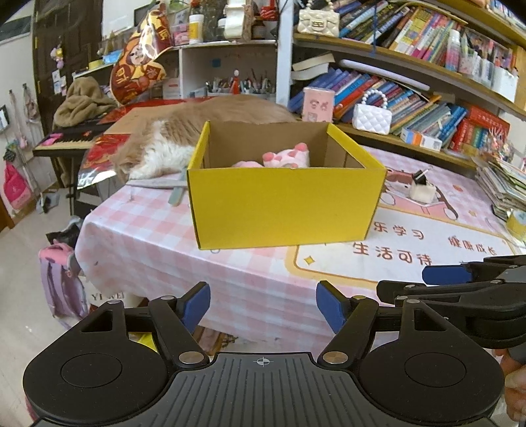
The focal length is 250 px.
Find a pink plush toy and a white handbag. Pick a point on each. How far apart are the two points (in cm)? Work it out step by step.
Pink plush toy: at (296, 157), depth ≈ 40.0 cm
White handbag: at (373, 119), depth ≈ 66.4 cm
Gap in the image plane ≈ 36.3 cm
Depth gap = 66.4 - 40.0 = 26.4 cm
Total distance = √(gap in the image plane² + depth gap²) = √(36.3² + 26.4²) = 44.9 cm
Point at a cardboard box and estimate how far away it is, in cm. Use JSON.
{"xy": [327, 202], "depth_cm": 29.1}
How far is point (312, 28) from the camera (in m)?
0.537
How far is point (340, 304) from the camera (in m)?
0.107
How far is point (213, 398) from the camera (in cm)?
4.5
